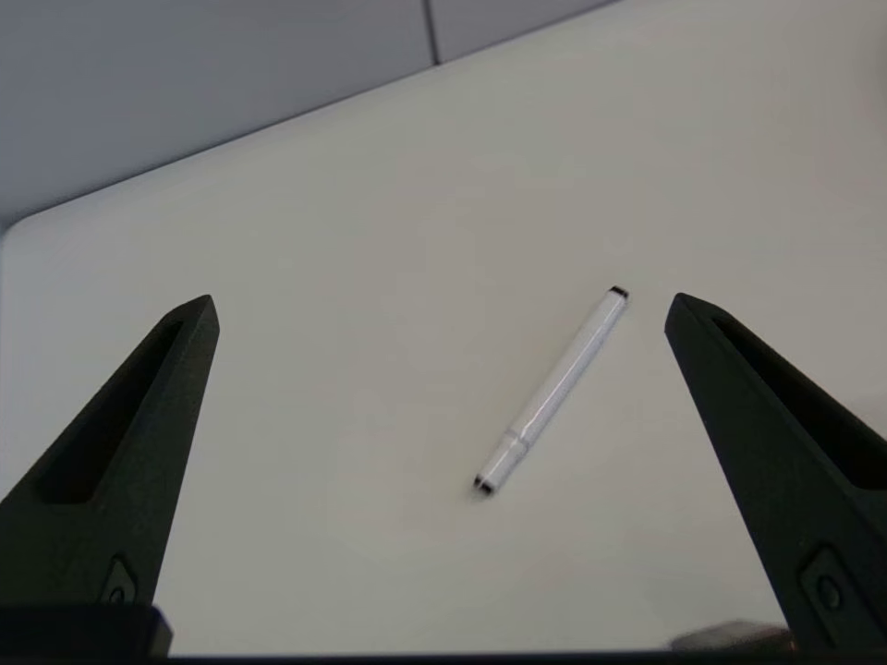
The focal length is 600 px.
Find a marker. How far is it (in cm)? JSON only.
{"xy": [526, 428], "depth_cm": 35.2}
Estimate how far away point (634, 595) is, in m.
0.318
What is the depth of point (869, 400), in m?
0.334
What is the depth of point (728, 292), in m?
0.376
